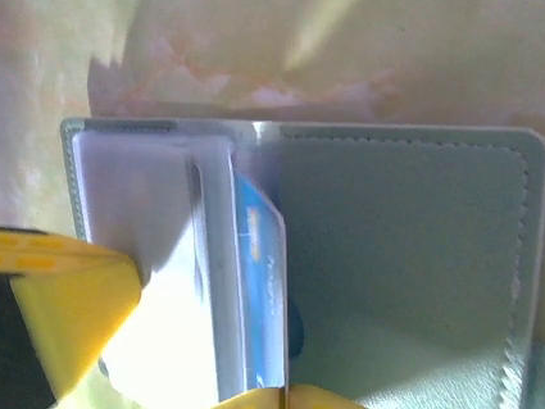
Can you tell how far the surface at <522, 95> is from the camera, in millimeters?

89

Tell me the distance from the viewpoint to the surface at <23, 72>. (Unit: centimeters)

20.8

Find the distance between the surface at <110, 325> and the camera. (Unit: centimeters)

14.4

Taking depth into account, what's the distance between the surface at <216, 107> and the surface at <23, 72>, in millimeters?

115

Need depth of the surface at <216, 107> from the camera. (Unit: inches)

5.5

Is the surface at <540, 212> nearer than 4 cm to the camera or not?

Nope.

